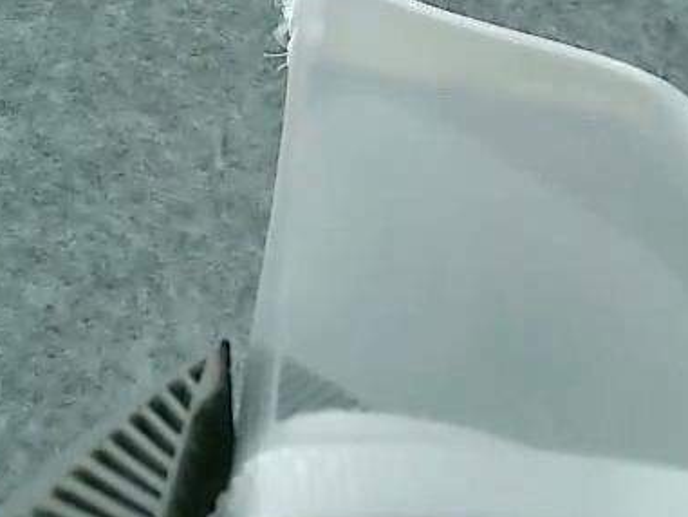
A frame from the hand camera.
### Does the spot at pixel x=672, y=56 lie farther from the camera than the spot at pixel x=132, y=263? Write 1 for yes and 0 for no.
1

### how far away is the spot at pixel x=672, y=56 from the spot at pixel x=199, y=319
16.9 centimeters

### How far is it from the spot at pixel x=148, y=357 over to the spot at pixel x=94, y=351?
1.4 centimeters

